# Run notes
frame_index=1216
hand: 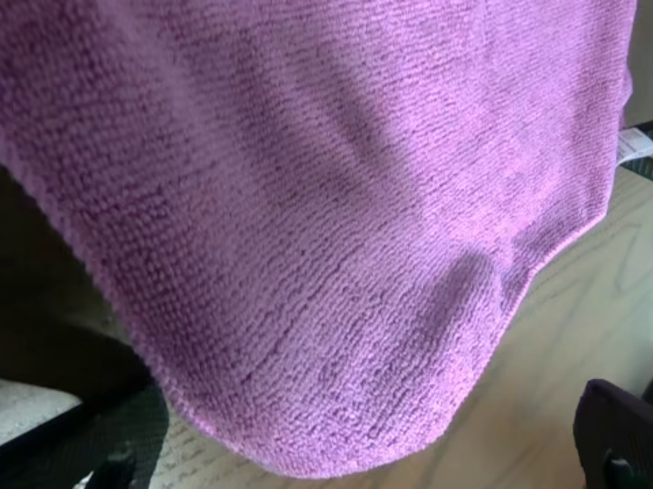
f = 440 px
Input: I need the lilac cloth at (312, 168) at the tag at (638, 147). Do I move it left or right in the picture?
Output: Right
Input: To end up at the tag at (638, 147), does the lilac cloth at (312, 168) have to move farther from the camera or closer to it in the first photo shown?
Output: Farther
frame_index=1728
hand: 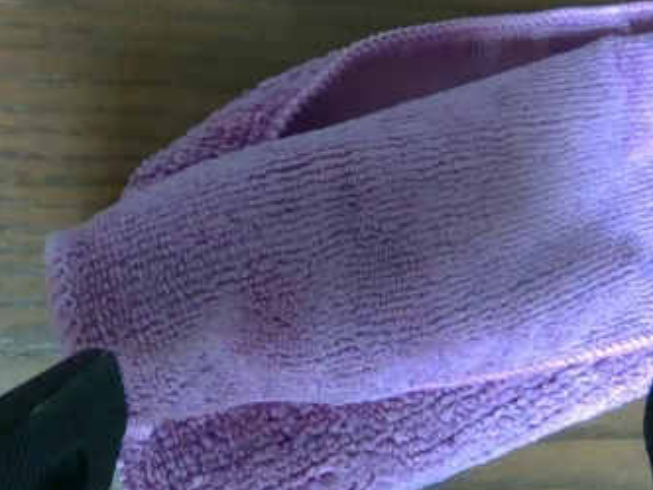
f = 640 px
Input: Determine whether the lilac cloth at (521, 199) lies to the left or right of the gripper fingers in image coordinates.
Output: Right
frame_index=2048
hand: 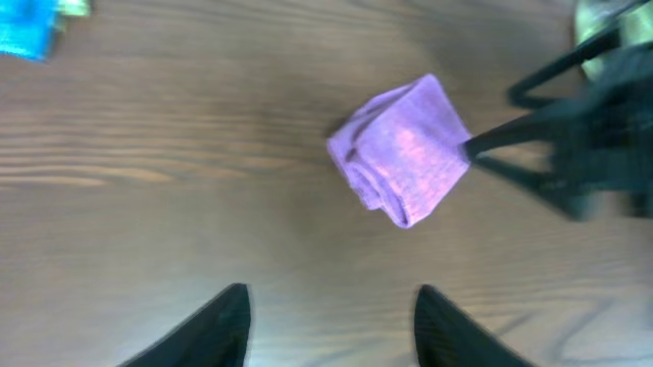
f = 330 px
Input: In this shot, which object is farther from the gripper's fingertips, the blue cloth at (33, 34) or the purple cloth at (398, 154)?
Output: The blue cloth
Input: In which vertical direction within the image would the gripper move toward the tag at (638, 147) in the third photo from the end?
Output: Up
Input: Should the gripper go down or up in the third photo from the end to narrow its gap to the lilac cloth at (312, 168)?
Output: Up
